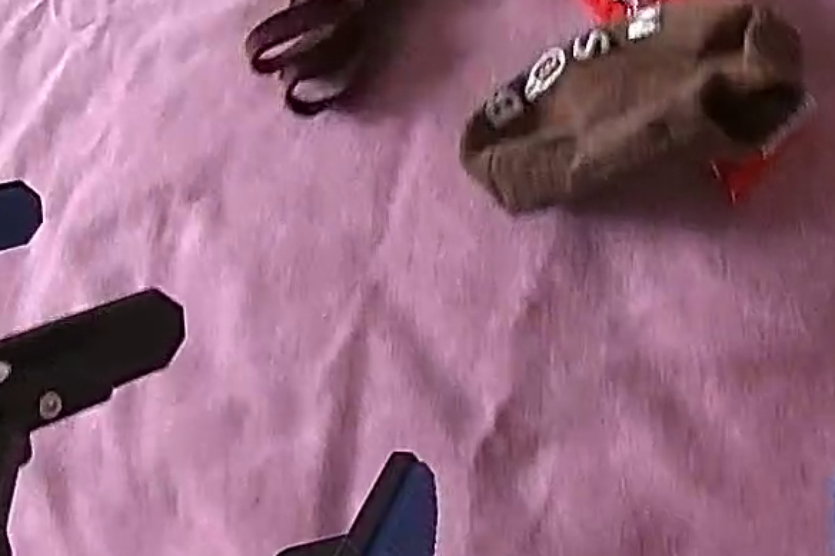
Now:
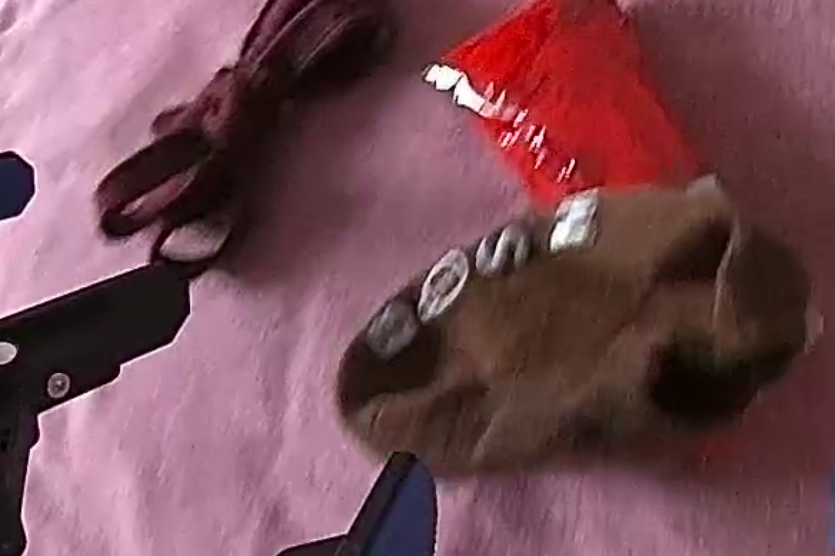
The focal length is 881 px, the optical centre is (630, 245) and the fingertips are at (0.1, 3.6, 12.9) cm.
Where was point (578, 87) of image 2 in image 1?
out of view
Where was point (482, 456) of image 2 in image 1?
[575, 170]
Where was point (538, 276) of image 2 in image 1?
[616, 58]
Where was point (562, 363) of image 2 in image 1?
[634, 109]
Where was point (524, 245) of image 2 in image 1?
[606, 40]
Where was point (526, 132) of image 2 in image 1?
out of view
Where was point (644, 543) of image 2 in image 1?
[683, 280]
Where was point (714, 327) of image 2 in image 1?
[743, 68]
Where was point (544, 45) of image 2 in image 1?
out of view
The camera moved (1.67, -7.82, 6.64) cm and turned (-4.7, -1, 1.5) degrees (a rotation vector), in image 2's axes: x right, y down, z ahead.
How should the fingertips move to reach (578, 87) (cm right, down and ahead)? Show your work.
In image 1: out of view, so can't triangulate
Depth ≈ 18.2 cm
Right of the camera = (x - centre x) · depth / focal length = (578 - 630) · 18.2 / 881 = -1.1 cm
Down from the camera = (y - centre y) · depth / focal length = (87 - 245) · 18.2 / 881 = -3.3 cm
From the fingertips = (right, down, depth) - fingertips = (-1.1, -3.3, 18.2) - (0.1, 3.6, 12.9) = (-1.2, -6.9, 5.3) cm
Between the fingers? no
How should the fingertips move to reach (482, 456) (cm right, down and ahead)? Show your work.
In image 1: (575, 170)
Lens distortion: small
Corrected for the turn = (575, 170) rotated by (4.7, 1, -1.5) degrees = (587, 98)
Parallax in y = 98 - 456 = -358 px
Pixels from centre = 98 - 245 = -147 px
Depth = (focal length · move down - pixels from centre · move ahead) / parallax = (881 · (-7.82) - (-147) · 6.64) / (-358) = (-6889.42 - (-976.08)) / (-358) = -5913.34 / (-358) = 16.5 cm
Right of the camera ≈ -2.9 cm
Down from the camera ≈ 4.1 cm
From the fingertips = (right, down, depth) - fingertips = (-2.9, 4.1, 16.5) - (0.1, 3.6, 12.9) = (-3.0, 0.5, 3.6) cm
Between the fingers? no
